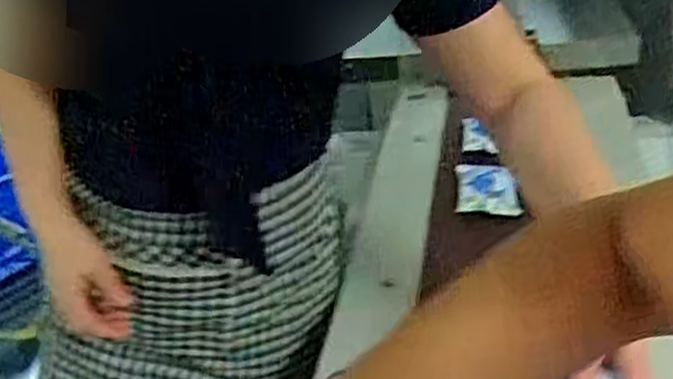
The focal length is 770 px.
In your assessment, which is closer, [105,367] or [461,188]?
[105,367]

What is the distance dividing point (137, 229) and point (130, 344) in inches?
6.55

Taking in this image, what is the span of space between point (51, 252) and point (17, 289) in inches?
56.90

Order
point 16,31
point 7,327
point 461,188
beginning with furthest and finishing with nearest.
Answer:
point 7,327
point 461,188
point 16,31

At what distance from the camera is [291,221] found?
851mm

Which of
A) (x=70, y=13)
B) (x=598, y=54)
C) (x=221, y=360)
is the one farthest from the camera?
(x=598, y=54)

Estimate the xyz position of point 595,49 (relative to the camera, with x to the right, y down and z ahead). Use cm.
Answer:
(46.9, -25.4, 139.7)

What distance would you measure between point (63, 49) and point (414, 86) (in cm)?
85.2

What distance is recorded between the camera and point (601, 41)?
1.383m

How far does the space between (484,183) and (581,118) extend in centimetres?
51.2

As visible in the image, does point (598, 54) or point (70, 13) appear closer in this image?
point (70, 13)

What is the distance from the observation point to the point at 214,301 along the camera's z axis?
84.4cm

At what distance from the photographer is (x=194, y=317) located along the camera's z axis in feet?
2.792

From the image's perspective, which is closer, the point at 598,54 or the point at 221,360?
the point at 221,360

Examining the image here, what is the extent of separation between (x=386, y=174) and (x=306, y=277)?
64.5cm

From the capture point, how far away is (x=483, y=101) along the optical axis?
63.61 inches

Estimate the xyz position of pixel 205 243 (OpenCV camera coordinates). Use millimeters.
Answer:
(-136, 56, 799)

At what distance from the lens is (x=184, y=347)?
874 millimetres

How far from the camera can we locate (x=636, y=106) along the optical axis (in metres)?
1.490

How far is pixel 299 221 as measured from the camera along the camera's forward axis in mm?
861

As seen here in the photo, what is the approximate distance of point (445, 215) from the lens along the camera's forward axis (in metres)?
1.042

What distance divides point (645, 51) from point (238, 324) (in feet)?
3.286

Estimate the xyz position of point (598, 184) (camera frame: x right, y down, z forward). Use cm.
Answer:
(51.8, -1.1, 153.0)
